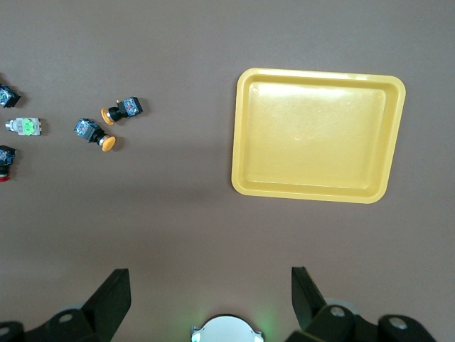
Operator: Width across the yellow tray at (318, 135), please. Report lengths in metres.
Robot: Just about 0.335 m.
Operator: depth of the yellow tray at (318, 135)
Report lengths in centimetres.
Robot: About 59.2 cm.
